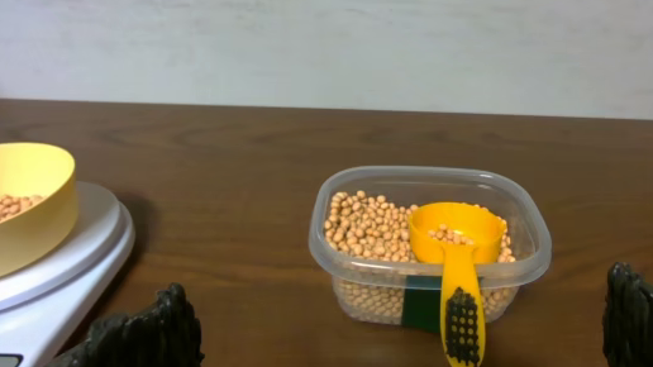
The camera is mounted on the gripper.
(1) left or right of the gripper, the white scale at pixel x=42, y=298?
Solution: left
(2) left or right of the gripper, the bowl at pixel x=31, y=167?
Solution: left
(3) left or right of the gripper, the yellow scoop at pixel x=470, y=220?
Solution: right
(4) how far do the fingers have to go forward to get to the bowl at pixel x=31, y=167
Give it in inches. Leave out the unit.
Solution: 8.4
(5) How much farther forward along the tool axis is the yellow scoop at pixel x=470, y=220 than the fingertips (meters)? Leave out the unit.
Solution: 0.199
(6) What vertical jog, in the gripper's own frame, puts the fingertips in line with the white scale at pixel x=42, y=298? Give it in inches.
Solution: down by 4.5
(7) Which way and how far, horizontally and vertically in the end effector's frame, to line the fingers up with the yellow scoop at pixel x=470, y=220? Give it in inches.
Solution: right by 2.4; down by 3.6
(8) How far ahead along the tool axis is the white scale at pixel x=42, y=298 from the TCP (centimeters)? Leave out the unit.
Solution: 13.6
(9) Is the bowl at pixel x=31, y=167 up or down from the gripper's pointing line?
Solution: down
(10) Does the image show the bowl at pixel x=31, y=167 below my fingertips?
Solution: no
